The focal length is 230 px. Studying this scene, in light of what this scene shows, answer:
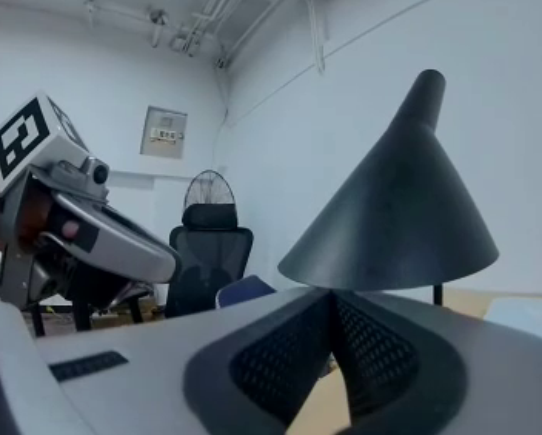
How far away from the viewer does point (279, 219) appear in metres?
1.795

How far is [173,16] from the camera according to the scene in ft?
6.749

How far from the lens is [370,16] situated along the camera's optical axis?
97.9 cm

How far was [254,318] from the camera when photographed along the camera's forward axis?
8.9 centimetres

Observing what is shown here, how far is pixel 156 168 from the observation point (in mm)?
2550

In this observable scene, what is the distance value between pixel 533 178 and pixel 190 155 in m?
2.972

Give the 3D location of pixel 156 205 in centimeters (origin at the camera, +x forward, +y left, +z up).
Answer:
(262.0, 128.0, 9.9)

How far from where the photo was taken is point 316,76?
1.399 meters

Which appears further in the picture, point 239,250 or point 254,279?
point 239,250

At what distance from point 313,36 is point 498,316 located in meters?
1.877

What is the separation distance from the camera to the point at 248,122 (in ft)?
7.537

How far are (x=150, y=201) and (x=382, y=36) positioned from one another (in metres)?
2.697

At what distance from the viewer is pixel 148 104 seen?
245.3cm

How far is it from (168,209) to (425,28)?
282.0 cm

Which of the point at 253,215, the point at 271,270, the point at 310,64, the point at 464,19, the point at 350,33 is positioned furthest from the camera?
the point at 253,215

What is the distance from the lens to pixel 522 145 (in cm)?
46.1

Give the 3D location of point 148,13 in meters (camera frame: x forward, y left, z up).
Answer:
(1.961, 1.519, 2.102)

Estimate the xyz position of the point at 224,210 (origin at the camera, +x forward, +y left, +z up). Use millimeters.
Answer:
(1504, 294, 40)

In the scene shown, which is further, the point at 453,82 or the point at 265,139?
the point at 265,139

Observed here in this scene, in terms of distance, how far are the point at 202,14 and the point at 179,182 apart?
183.6 cm

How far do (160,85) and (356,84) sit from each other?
2.406 m

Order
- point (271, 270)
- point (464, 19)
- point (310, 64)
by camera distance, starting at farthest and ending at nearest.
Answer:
point (271, 270)
point (310, 64)
point (464, 19)

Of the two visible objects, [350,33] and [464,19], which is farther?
[350,33]
